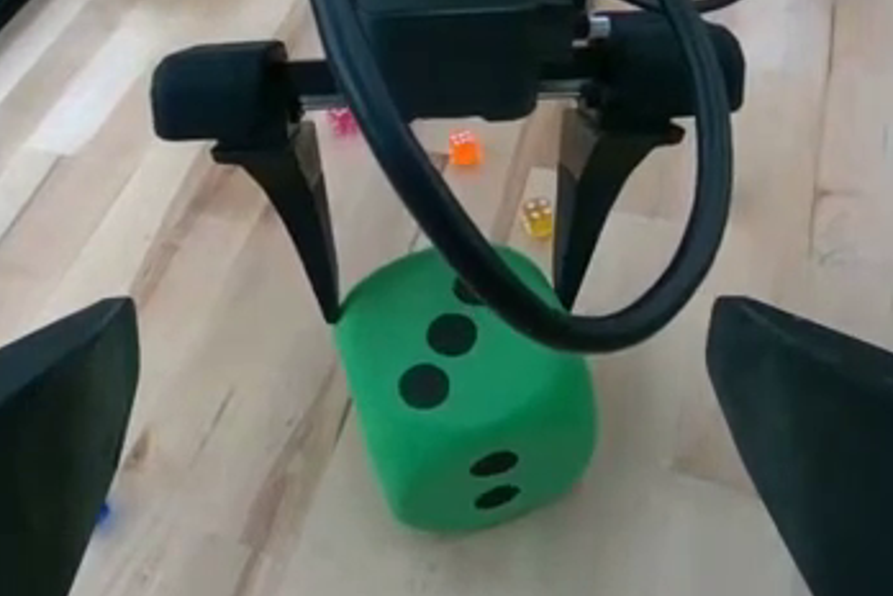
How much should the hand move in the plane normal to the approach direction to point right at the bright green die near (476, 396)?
29 mm right, 102 mm down
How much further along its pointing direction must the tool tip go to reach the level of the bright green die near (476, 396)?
133 mm
